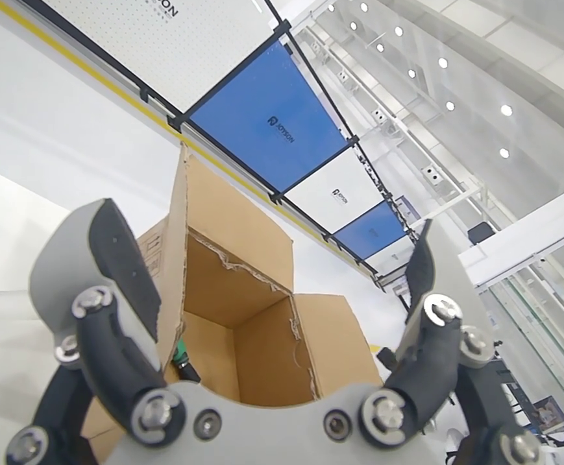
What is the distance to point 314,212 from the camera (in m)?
3.886

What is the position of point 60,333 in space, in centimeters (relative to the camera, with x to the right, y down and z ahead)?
(-5.9, 2.7, 8.1)

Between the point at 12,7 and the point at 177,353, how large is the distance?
218.4 cm

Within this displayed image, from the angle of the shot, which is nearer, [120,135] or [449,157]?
[120,135]

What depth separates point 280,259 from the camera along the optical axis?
0.611 metres

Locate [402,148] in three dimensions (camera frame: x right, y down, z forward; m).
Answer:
(2.594, -1.801, 6.594)

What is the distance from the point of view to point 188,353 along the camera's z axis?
0.528m

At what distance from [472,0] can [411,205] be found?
3853 millimetres

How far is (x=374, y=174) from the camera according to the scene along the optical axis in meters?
3.658

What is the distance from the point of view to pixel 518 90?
210.23 inches

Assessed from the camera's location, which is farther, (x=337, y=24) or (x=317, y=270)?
(x=337, y=24)

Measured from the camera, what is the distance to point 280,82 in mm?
2395

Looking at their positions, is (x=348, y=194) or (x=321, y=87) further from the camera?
(x=348, y=194)

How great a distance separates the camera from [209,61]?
82.41 inches

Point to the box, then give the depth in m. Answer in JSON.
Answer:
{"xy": [240, 305], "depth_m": 0.596}

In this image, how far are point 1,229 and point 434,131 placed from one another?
767.1cm

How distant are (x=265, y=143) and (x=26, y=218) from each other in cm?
257.2

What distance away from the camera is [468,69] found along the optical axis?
576.0cm
